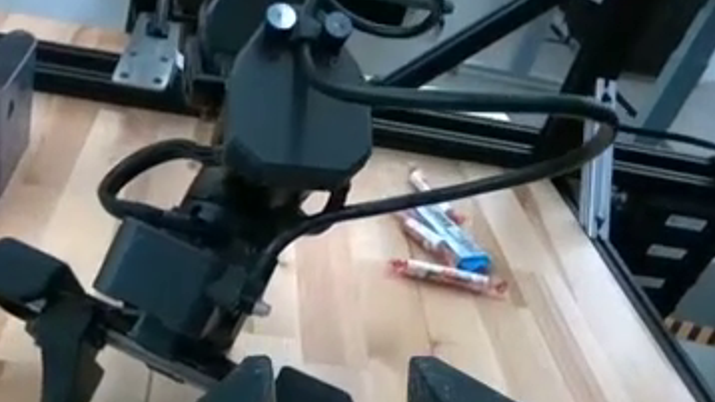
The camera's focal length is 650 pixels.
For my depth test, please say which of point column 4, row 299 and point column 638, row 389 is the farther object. point column 638, row 389
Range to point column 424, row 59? approximately 62.3 cm
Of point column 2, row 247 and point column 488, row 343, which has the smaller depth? point column 2, row 247
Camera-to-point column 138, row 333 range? approximately 26.4 cm
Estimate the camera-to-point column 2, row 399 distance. approximately 30.4 cm
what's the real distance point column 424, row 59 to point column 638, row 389 approximately 33.6 cm
